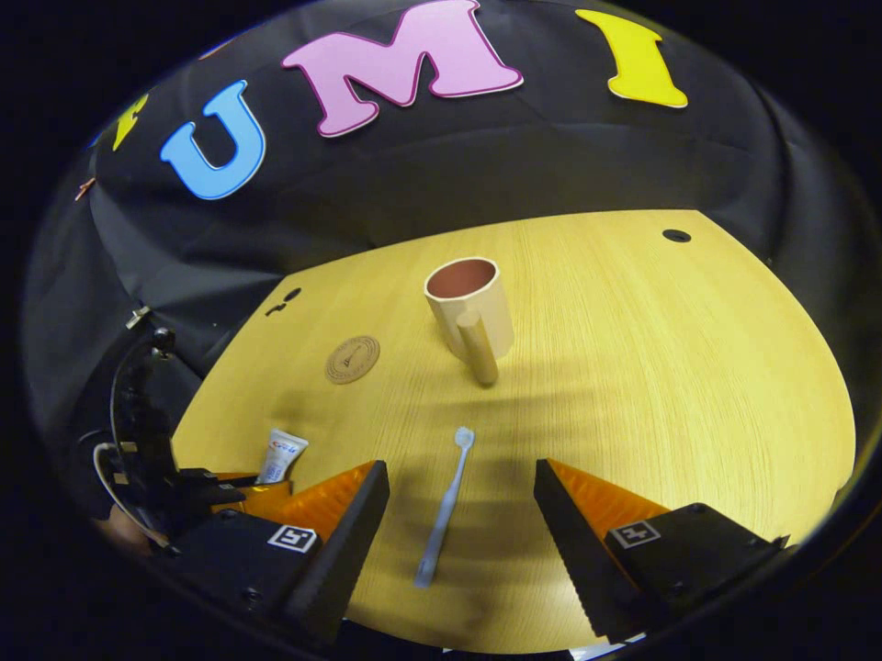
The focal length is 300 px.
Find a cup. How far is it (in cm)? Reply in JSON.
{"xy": [460, 287], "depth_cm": 33.7}
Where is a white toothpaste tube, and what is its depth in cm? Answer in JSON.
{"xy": [285, 446], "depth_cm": 30.1}
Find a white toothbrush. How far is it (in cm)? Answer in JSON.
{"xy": [465, 437], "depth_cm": 26.5}
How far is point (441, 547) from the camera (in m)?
0.189
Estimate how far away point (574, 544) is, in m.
0.078
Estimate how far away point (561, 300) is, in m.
0.364
